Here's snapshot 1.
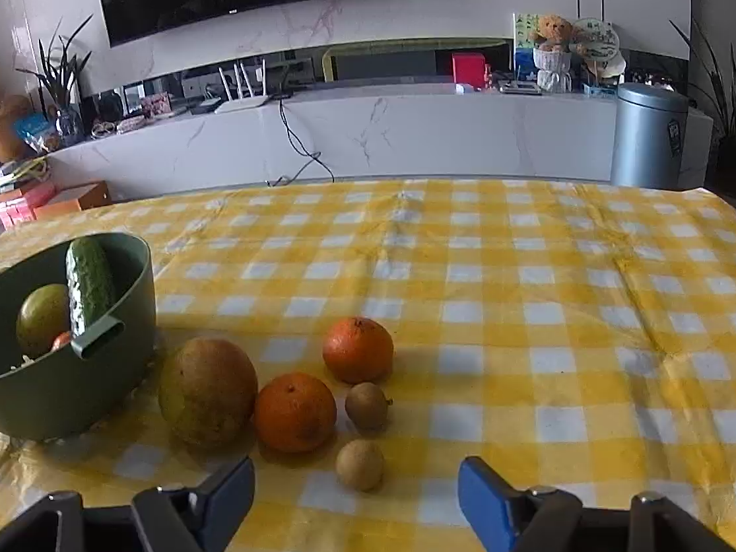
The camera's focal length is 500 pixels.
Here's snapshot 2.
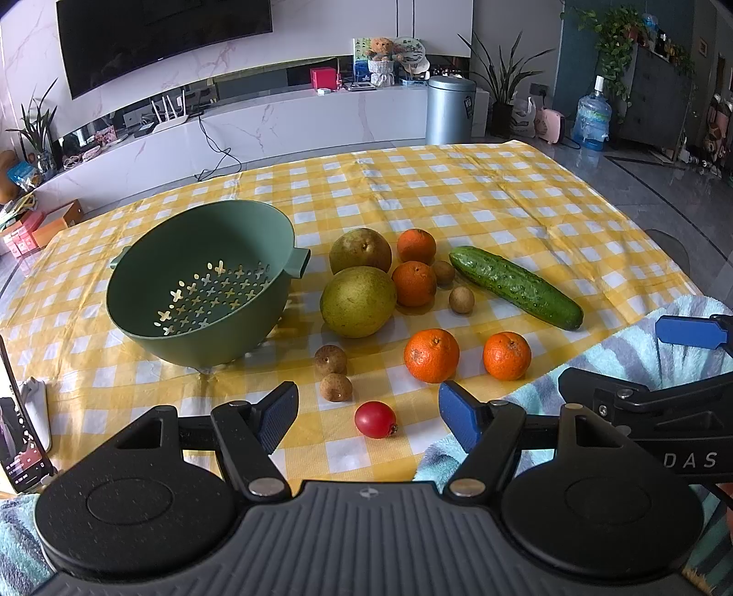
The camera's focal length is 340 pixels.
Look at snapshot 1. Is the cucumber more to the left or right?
left
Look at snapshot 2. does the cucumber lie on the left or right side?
right
